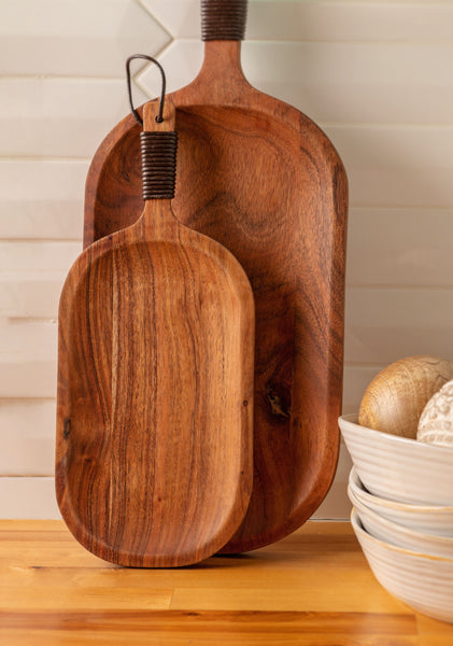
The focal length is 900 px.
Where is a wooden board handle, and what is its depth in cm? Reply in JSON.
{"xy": [158, 152], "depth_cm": 71.6}
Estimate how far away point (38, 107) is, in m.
0.791
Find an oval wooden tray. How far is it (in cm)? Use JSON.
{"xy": [279, 256], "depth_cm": 76.8}
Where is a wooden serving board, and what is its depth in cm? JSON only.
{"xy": [156, 391], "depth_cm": 75.0}
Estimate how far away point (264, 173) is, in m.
0.769
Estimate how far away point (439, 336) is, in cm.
79.8
